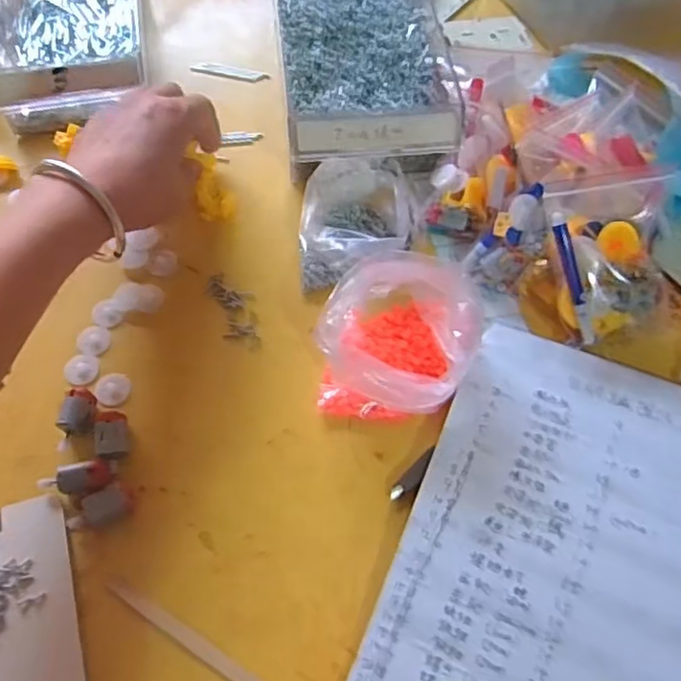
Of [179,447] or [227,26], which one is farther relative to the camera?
[227,26]

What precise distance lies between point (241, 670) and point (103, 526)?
0.11m

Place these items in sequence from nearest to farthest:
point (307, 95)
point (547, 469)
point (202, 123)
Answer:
1. point (547, 469)
2. point (202, 123)
3. point (307, 95)

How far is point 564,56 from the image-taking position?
1.742 feet

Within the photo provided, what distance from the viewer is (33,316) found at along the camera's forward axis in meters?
0.30

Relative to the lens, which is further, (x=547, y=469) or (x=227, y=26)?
(x=227, y=26)

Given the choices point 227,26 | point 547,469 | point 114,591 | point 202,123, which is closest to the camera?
point 114,591

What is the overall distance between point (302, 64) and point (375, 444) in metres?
0.30

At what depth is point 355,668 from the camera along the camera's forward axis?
0.32 meters

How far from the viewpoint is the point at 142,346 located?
0.39 metres

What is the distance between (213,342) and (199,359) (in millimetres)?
15

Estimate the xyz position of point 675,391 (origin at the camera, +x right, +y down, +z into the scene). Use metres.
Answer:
(0.193, 0.029, 0.397)

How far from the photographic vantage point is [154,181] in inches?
14.19

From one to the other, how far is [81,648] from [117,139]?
0.950ft

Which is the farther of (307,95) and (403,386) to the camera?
(307,95)

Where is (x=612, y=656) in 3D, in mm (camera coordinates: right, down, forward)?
(128, 155, 327)

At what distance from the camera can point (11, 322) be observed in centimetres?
27.8

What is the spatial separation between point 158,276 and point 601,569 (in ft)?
1.05

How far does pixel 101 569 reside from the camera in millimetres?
326

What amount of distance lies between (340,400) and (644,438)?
0.565 feet

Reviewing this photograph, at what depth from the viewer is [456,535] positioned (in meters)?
0.34

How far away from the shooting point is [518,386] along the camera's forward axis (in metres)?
0.39

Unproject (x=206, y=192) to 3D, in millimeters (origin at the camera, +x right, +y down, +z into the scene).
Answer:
(-106, -112, 449)
